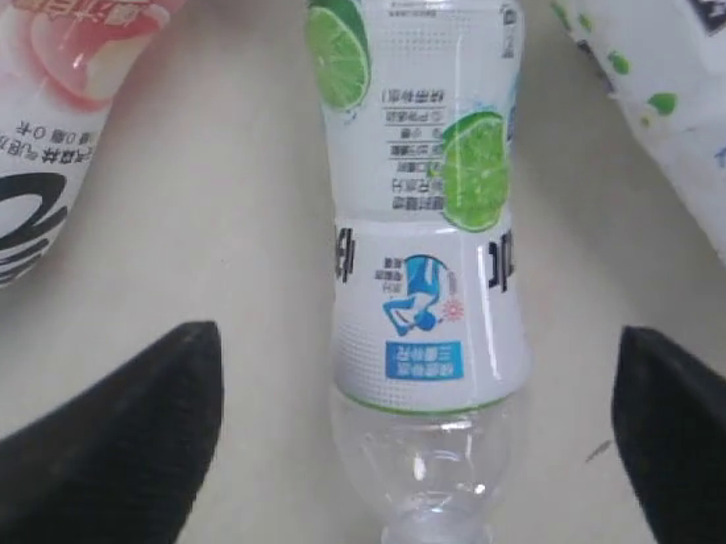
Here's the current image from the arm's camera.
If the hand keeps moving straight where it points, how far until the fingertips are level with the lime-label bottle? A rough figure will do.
0.07 meters.
